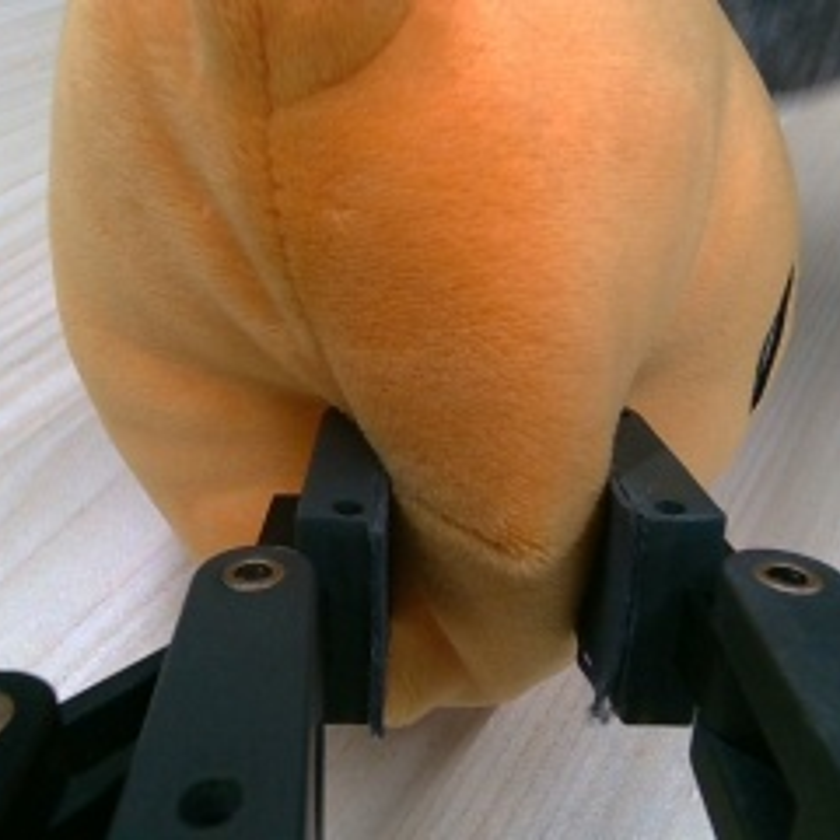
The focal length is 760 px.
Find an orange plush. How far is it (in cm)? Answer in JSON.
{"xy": [428, 208], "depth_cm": 6.7}
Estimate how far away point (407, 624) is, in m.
0.089
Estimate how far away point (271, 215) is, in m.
0.073
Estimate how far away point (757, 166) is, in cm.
8.9
